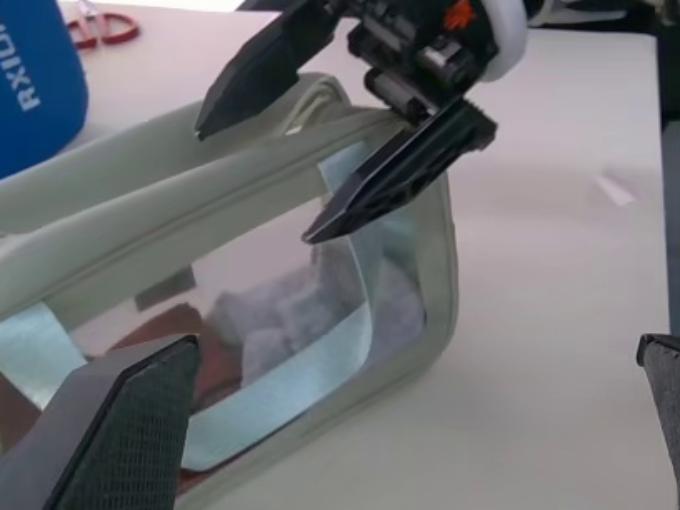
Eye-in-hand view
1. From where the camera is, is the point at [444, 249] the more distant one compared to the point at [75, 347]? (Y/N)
Y
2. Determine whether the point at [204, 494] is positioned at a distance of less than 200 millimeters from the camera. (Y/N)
N
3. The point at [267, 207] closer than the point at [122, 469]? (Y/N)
N
